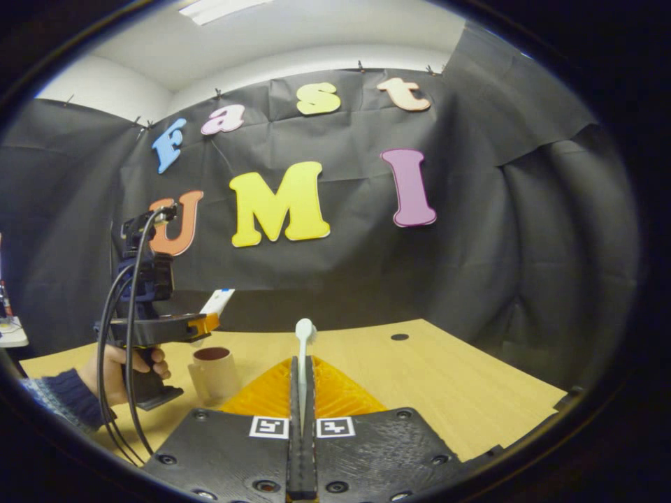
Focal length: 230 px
Prompt: What is the depth value of the spot at pixel (284, 257), in cm? No need to be exact.
Response: about 73 centimeters

Prompt: Does this frame include the cup? (Y/N)
Response: Y

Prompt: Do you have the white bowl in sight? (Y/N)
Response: N

